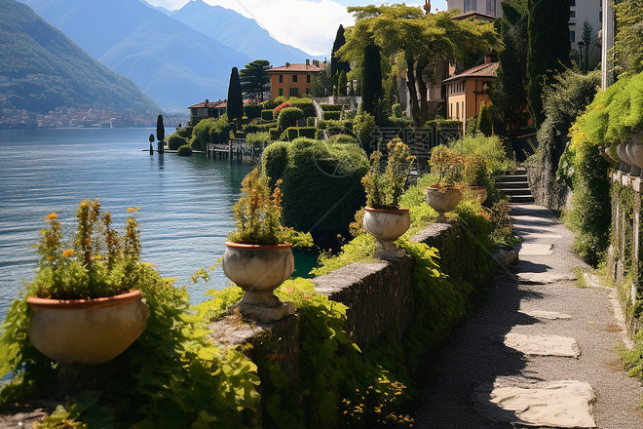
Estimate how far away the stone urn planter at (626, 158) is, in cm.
739.1
